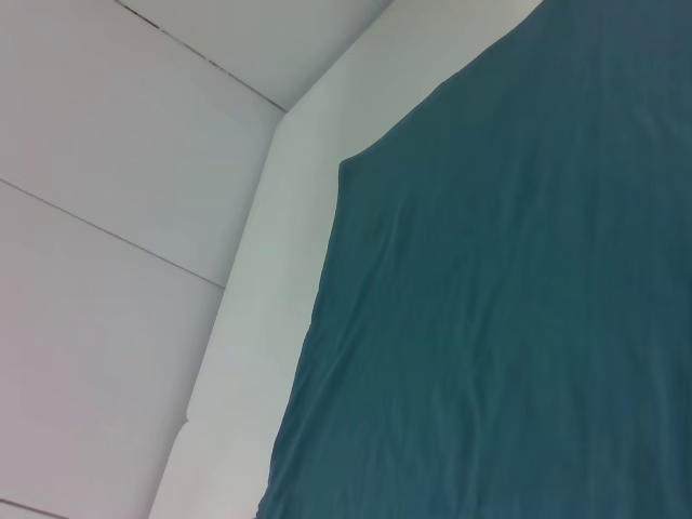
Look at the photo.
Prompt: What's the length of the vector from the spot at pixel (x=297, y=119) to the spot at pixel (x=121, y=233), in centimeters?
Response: 36.5

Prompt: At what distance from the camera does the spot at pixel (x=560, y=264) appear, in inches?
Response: 17.0

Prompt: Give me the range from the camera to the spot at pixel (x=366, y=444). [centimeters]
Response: 51.9

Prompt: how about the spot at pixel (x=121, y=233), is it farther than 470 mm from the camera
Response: Yes

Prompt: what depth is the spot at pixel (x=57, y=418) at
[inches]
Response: 33.7

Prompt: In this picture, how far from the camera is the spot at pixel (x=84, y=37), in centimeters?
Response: 106.3

